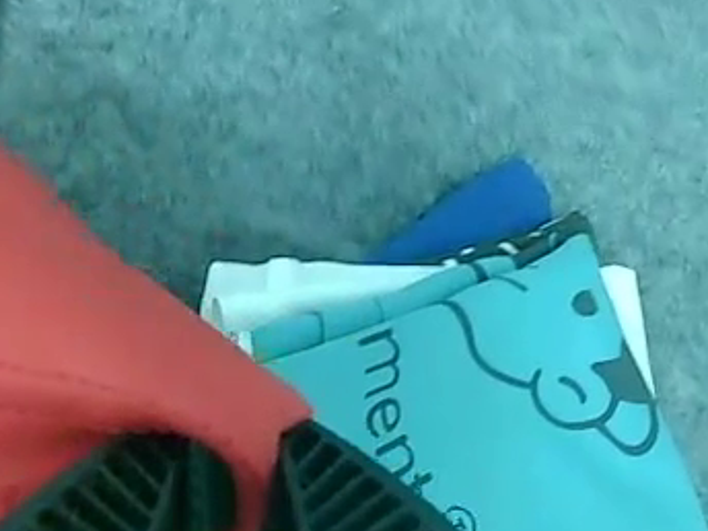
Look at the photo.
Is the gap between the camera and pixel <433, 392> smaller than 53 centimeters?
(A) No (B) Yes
B

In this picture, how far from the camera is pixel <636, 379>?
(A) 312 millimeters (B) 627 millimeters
A

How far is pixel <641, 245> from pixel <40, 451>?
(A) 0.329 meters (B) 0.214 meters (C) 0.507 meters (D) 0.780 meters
A

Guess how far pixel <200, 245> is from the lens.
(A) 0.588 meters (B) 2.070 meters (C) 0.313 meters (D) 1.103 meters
C

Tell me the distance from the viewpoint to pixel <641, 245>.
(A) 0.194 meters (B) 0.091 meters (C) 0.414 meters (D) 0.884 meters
C

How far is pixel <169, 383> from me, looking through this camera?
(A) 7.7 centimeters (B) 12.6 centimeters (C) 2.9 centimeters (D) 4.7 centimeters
B

